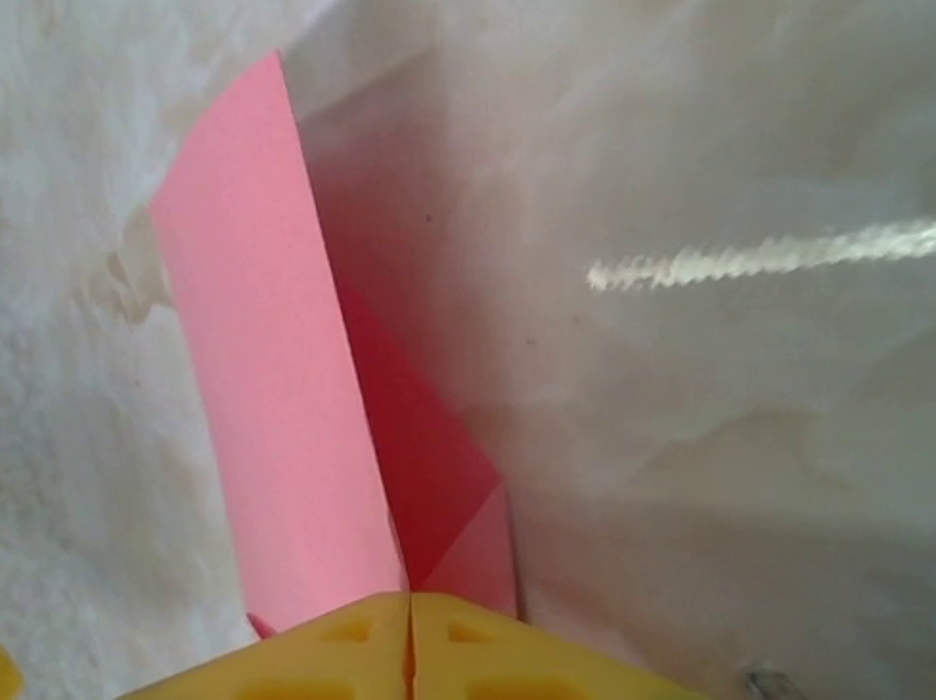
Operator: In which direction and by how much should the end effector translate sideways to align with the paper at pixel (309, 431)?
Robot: 1.7 centimetres to the left
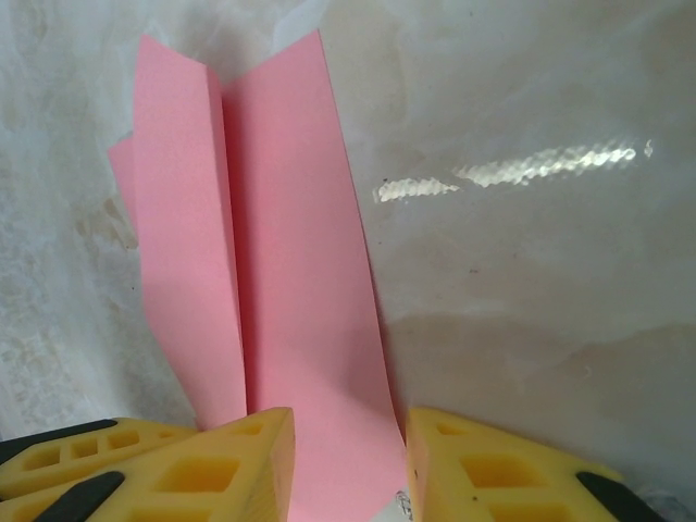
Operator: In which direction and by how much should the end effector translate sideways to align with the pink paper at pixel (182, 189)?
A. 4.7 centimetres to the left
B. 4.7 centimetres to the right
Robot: A. 4.7 centimetres to the left
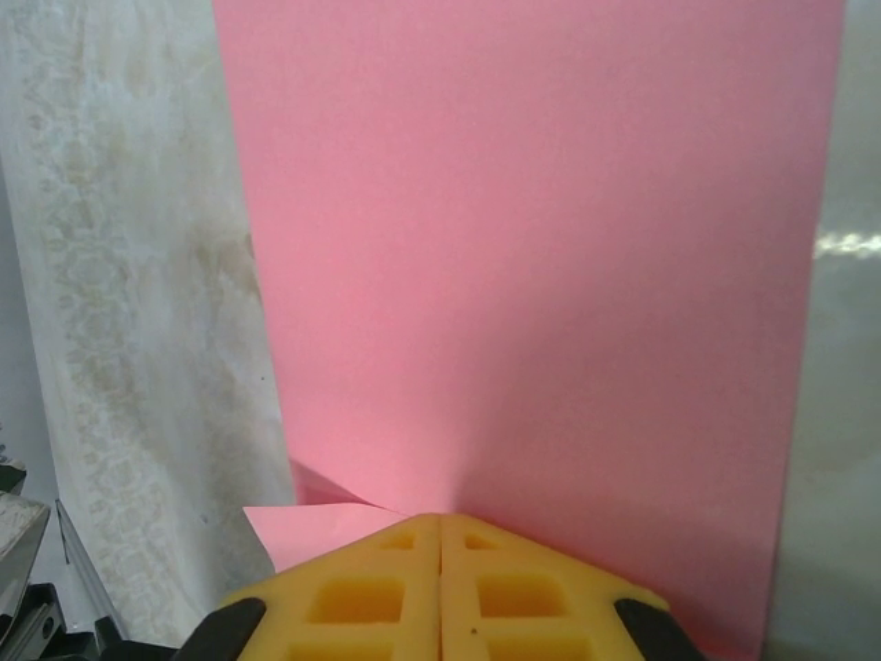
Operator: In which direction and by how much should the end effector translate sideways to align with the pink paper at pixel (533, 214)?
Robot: 1.2 centimetres to the right
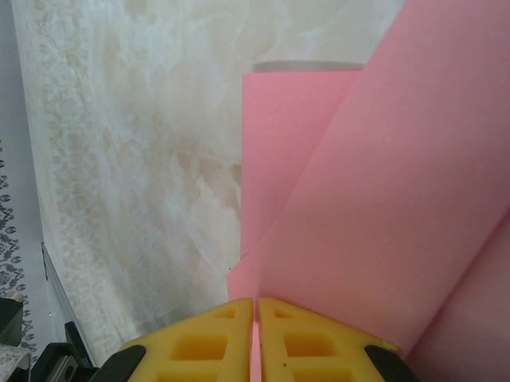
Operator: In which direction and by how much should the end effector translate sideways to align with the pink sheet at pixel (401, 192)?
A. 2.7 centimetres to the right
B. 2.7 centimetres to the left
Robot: A. 2.7 centimetres to the right
